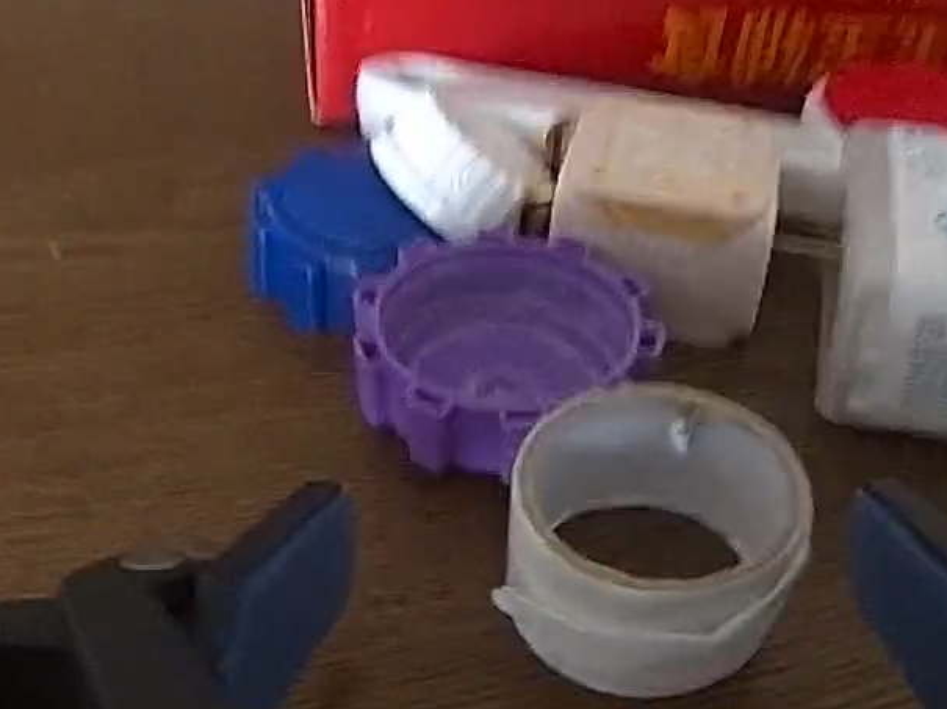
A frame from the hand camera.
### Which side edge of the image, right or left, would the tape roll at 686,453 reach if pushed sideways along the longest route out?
left

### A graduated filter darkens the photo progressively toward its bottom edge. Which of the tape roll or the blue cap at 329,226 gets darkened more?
the tape roll

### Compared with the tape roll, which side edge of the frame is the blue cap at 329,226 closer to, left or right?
left

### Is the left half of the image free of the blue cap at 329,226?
no

